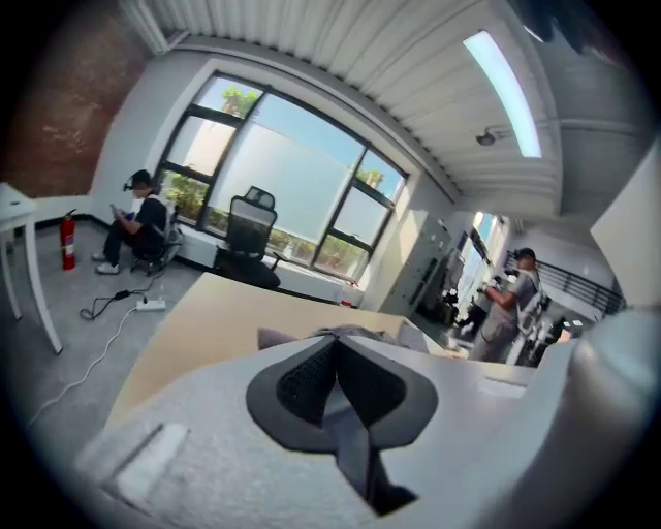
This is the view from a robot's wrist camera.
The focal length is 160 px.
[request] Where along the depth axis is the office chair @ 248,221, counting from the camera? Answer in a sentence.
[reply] I'd say 1.37 meters.
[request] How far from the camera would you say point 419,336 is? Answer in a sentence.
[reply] The camera is 0.66 meters from point 419,336.
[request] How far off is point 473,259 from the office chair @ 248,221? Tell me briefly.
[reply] 6.02 meters
